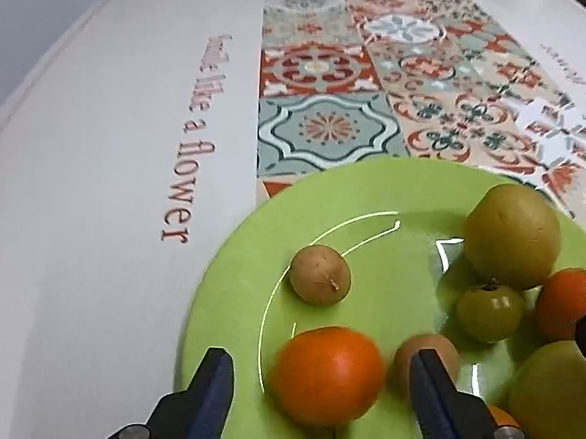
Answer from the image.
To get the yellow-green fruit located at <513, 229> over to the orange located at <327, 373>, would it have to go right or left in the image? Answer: left
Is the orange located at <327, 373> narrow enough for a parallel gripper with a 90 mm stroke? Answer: yes
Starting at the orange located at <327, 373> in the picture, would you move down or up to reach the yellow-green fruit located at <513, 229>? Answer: up
